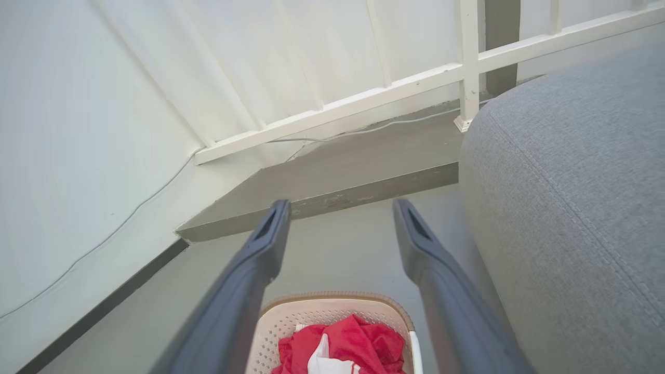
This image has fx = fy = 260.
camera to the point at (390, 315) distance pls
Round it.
Looking through the camera, the point at (390, 315) is about 38 centimeters away.
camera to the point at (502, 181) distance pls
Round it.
Looking through the camera, the point at (502, 181) is about 29 centimeters away.
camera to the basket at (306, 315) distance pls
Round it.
Looking through the camera, the basket at (306, 315) is about 45 centimeters away.
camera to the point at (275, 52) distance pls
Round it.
Looking through the camera, the point at (275, 52) is about 71 centimeters away.
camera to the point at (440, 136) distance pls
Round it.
Looking through the camera, the point at (440, 136) is about 72 centimeters away.
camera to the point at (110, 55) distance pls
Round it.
Looking through the camera, the point at (110, 55) is about 62 centimeters away.
